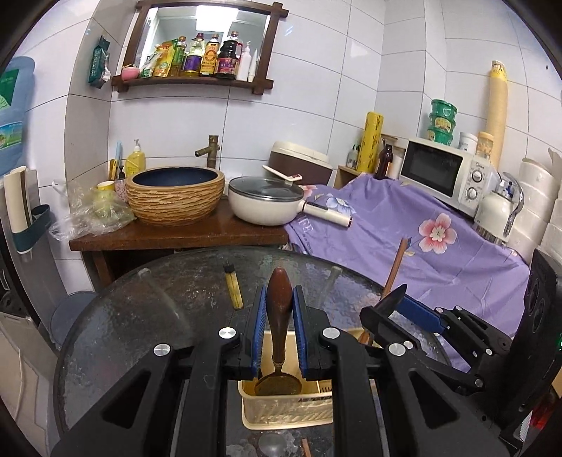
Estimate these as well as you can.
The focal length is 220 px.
sensor-to-white pot seen at (266,204) distance:
68cm
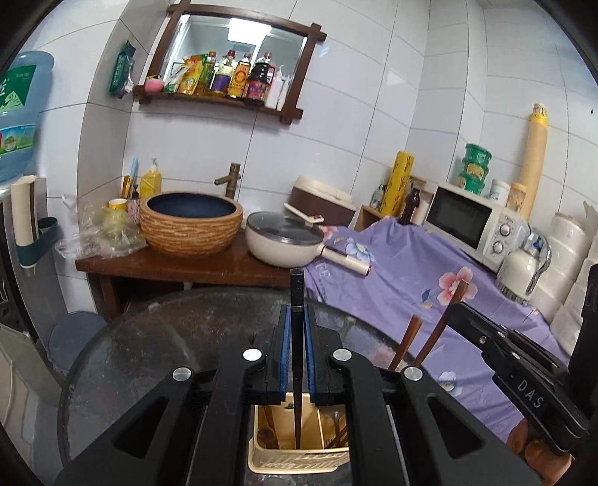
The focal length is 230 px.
sensor-to-lidded cream pot seen at (284,239) distance:
71cm
